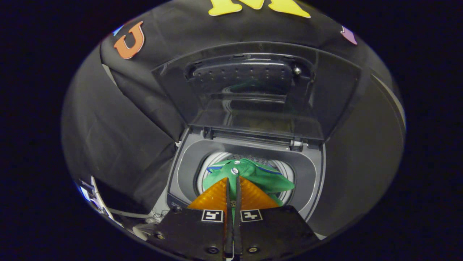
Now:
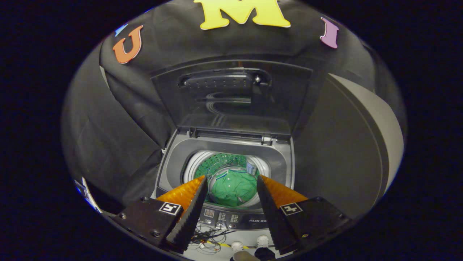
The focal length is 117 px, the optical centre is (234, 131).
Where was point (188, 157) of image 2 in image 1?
[202, 159]
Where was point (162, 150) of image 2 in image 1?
[176, 144]
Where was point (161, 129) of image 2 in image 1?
[174, 122]
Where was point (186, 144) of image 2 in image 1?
[199, 145]
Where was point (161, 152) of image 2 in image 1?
[175, 145]
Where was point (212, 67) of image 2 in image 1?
[231, 50]
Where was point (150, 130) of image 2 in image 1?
[163, 124]
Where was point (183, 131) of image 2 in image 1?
[196, 130]
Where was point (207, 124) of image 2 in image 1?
[224, 123]
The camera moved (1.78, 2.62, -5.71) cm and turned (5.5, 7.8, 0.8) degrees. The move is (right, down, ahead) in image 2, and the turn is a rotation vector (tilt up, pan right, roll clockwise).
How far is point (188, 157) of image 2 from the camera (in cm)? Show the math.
In image 1: (202, 159)
Lens distortion: too large to triangulate
Depth by eye ~ 33.4 cm
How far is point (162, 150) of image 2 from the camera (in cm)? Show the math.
In image 1: (176, 144)
Lens distortion: too large to triangulate
Depth by eye ~ 107.0 cm
